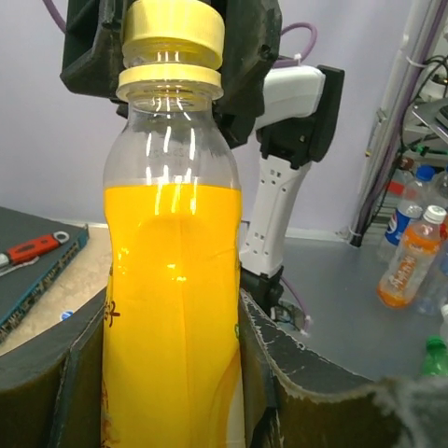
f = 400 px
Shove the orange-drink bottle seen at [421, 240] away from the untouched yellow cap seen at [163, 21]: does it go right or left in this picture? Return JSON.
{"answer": "right"}
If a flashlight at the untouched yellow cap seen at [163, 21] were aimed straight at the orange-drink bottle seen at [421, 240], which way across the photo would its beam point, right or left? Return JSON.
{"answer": "right"}
